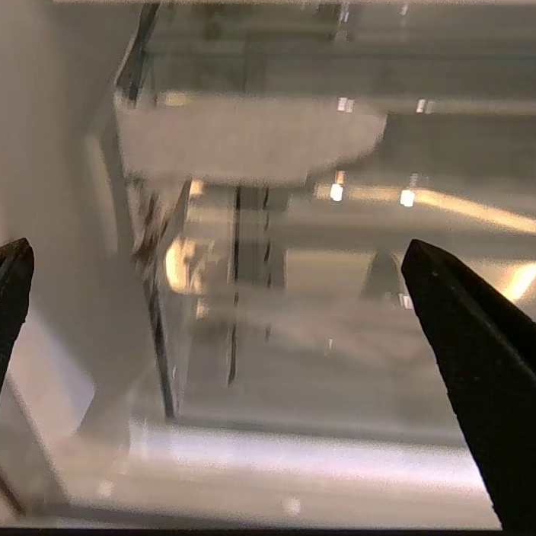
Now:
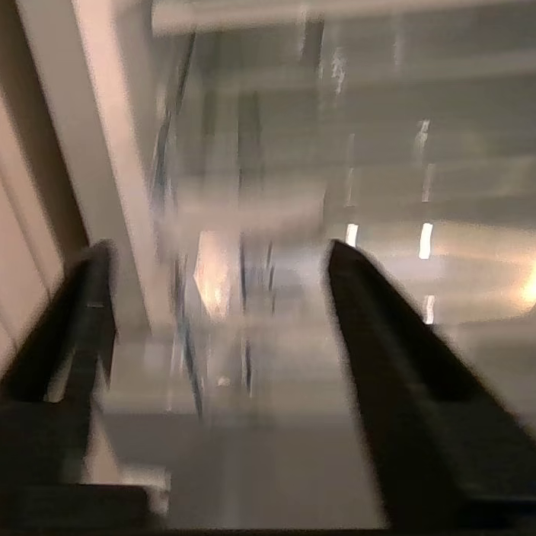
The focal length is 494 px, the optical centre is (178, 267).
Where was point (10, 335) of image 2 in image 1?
out of view
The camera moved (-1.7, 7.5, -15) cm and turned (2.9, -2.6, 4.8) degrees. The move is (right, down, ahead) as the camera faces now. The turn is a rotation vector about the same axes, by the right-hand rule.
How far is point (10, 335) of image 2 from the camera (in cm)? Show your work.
In image 1: out of view, so can't triangulate
Estimated depth ≈ 41.3 cm
